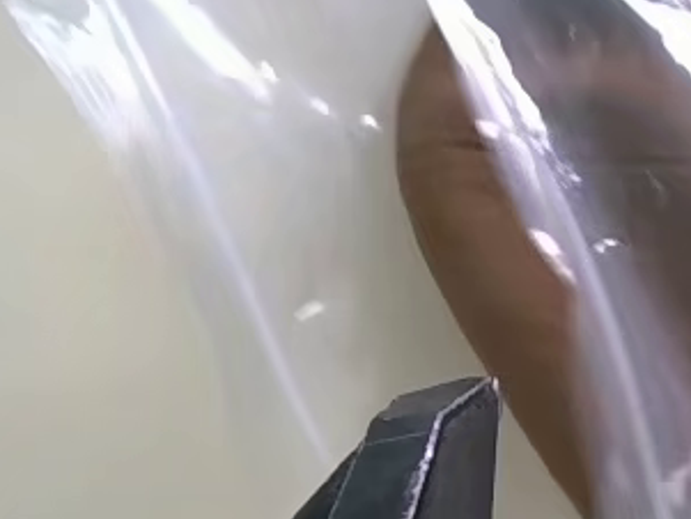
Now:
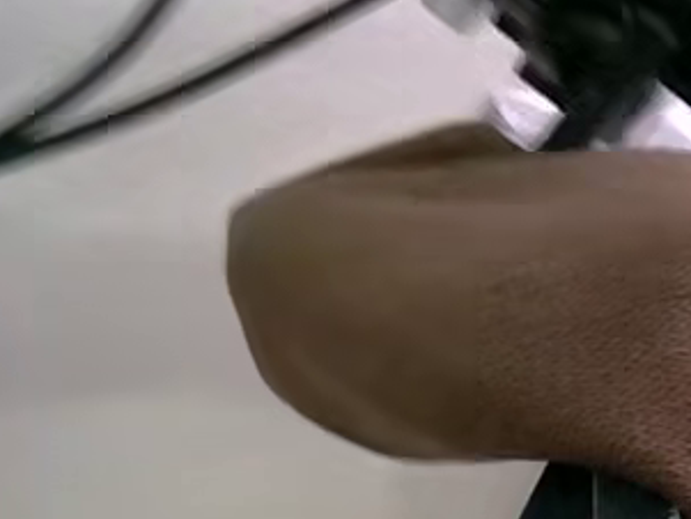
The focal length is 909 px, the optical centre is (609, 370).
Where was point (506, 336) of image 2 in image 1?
moved
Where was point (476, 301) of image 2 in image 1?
moved
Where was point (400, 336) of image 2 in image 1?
moved
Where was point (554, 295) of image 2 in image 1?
moved
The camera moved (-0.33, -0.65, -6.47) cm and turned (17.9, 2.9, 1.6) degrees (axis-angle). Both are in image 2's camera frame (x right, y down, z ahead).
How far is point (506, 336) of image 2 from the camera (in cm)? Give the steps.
Match in image 1: it moved, so can't triangulate
Estimated depth ≈ 8.1 cm
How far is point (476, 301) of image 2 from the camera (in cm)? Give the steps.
Match in image 1: it moved, so can't triangulate
Estimated depth ≈ 8.4 cm
